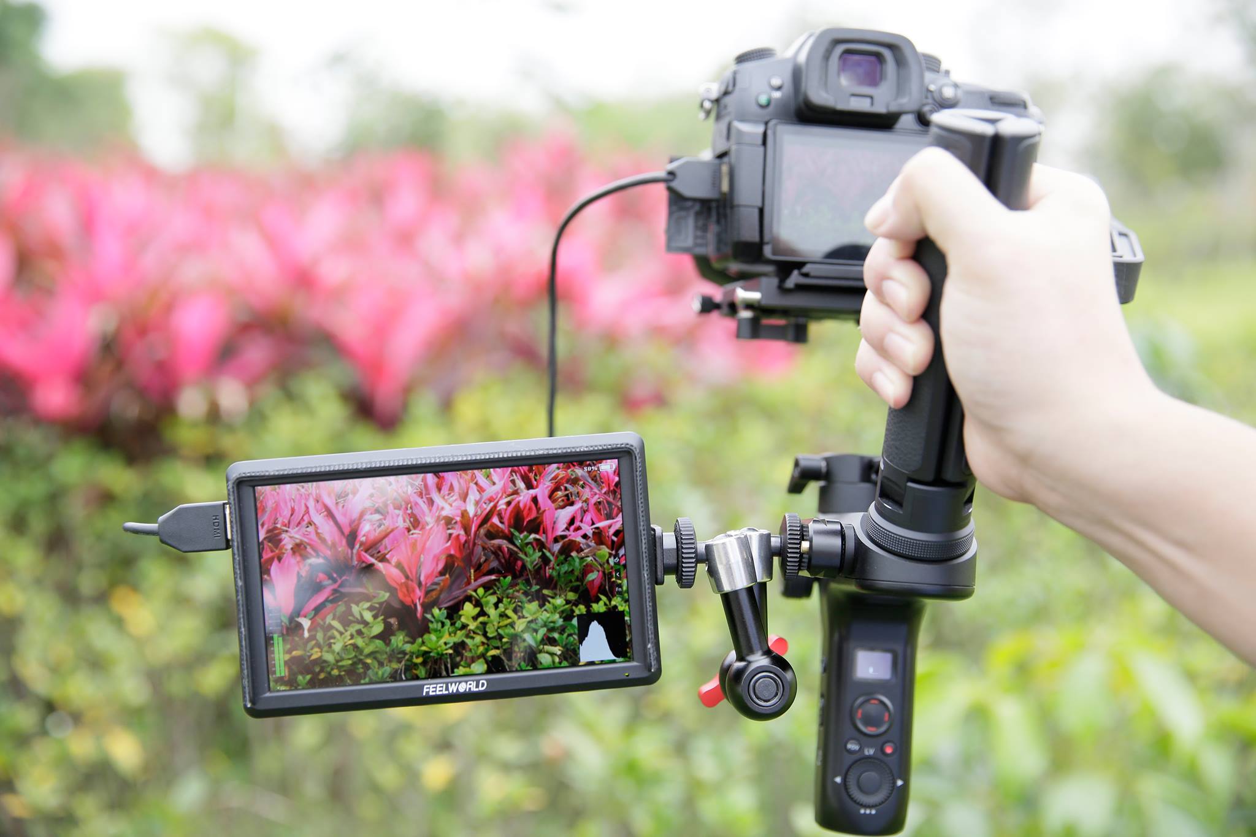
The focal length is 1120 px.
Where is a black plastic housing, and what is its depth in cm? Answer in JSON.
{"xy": [438, 463], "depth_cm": 38.8}
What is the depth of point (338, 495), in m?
0.391
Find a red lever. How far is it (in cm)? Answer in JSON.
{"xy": [714, 683], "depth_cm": 42.9}
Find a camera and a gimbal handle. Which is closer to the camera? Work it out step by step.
Camera: pixel (809, 172), depth ≈ 48.1 cm
Gimbal handle: pixel (933, 403), depth ≈ 35.8 cm
Compare the depths: 35.8 < 48.1
Closer to the camera: gimbal handle
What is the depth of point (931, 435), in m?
0.364
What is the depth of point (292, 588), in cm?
39.6
